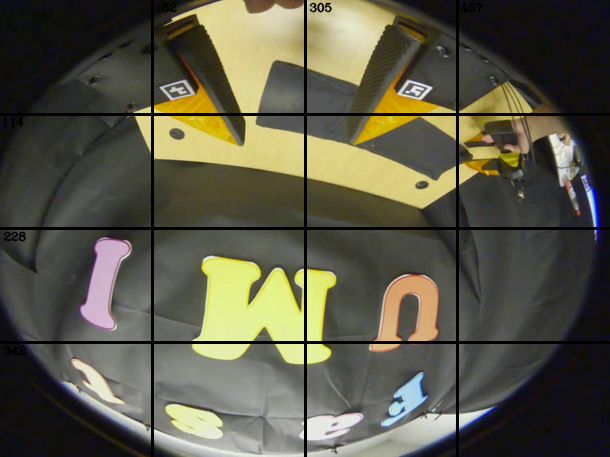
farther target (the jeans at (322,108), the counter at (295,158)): the counter
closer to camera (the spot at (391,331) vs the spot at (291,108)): the spot at (291,108)
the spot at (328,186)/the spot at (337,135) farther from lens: the spot at (328,186)
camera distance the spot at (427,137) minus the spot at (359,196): -31.5 centimetres
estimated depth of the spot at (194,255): 47.7 centimetres
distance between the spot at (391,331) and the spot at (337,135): 73.7 centimetres
